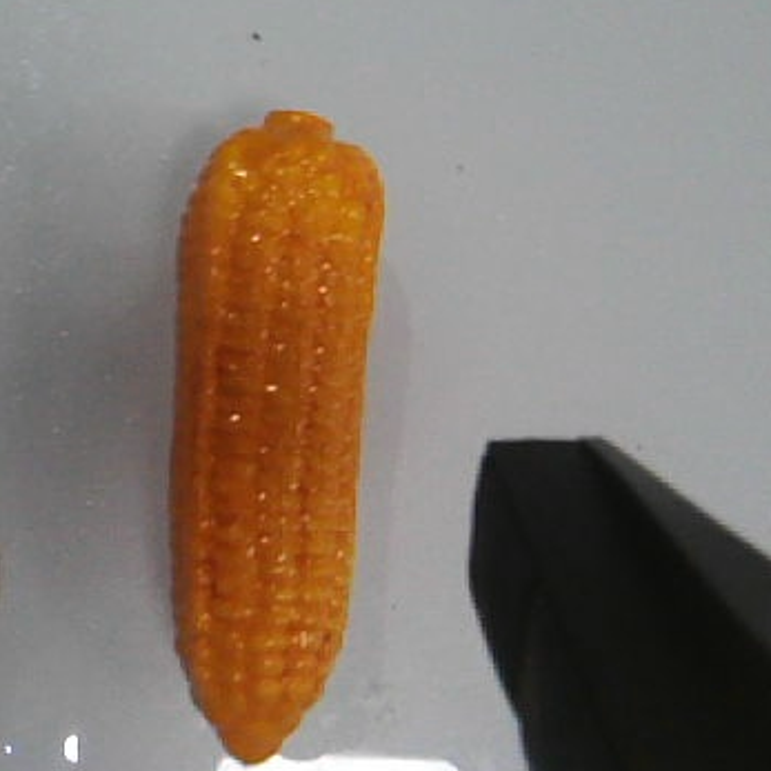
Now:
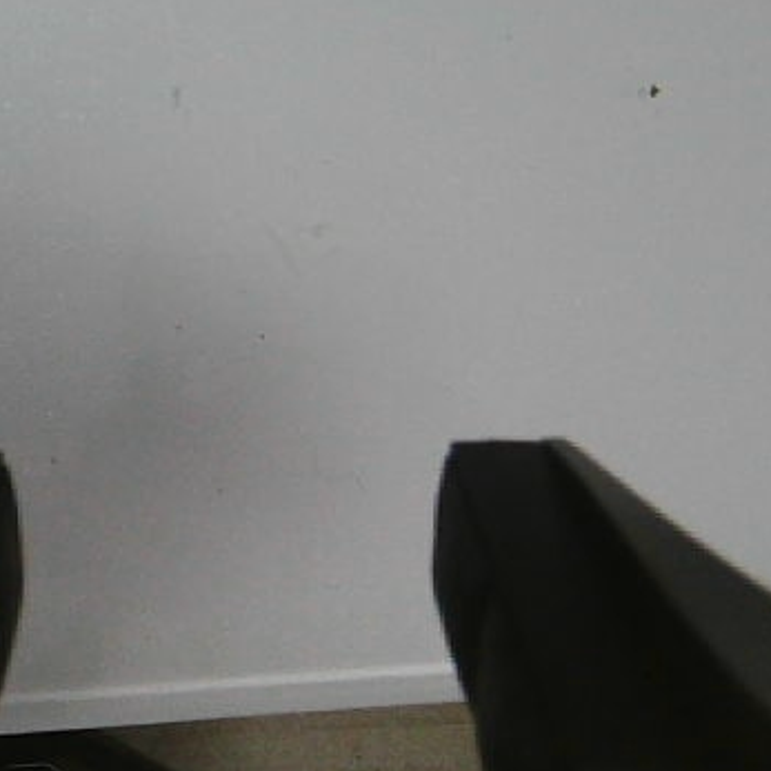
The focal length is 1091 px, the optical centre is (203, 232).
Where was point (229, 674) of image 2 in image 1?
out of view
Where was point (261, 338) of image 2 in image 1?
out of view
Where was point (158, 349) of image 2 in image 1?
out of view
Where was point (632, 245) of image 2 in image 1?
out of view
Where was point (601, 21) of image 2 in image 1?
[758, 431]
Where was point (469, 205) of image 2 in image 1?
hidden
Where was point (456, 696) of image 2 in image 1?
out of view
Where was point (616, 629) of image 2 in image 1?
on the gripper
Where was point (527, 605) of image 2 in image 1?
on the gripper
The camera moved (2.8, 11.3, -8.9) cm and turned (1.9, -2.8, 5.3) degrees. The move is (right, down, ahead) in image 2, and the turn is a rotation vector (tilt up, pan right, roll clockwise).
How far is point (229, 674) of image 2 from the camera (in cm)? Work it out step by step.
Match in image 1: out of view, so can't triangulate
Depth by eye ≈ 30.2 cm
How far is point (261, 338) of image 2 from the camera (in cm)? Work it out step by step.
Match in image 1: out of view, so can't triangulate
Depth by eye ≈ 32.7 cm
